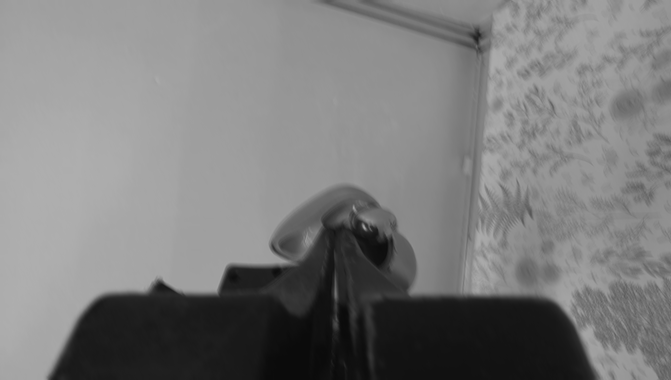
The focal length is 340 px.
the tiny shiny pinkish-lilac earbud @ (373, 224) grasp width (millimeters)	19
